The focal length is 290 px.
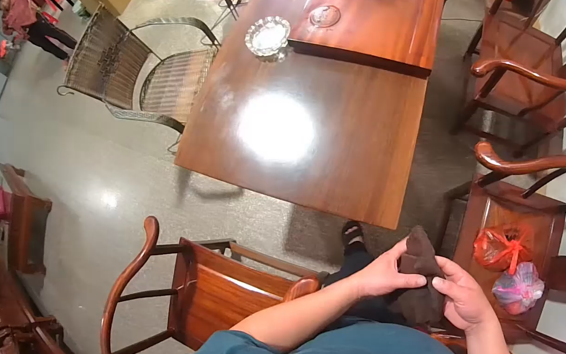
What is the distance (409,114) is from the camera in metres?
0.716

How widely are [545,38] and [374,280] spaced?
157.8 cm

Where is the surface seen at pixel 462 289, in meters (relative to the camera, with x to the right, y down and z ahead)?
(0.245, 0.167, 0.330)

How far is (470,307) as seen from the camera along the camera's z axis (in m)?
0.321

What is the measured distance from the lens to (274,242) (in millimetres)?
1533

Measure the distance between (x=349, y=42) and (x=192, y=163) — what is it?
607mm

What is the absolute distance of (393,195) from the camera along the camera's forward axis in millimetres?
696

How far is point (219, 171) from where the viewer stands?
87.7cm

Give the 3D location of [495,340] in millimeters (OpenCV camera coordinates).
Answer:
(299, 261, 293)

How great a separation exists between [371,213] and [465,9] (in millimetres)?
1948

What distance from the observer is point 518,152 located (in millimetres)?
1218

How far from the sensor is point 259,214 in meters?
1.609

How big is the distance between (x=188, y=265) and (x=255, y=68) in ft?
2.681

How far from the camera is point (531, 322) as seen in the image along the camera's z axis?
697 mm

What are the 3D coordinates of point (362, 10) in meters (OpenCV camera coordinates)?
(0.231, -0.546, 0.802)

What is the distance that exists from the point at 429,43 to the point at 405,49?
80mm

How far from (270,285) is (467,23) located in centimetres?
212.9

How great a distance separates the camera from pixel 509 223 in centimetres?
79.6
